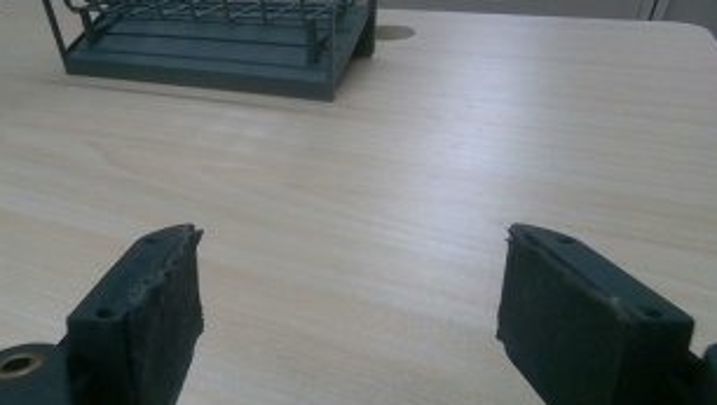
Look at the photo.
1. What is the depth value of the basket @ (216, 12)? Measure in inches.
15.4
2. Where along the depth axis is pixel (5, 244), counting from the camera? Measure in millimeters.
204
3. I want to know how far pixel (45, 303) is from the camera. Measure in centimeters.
17.6
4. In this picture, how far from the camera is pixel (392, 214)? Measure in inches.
9.1
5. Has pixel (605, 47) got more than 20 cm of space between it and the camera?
yep
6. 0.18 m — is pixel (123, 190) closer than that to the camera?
nope
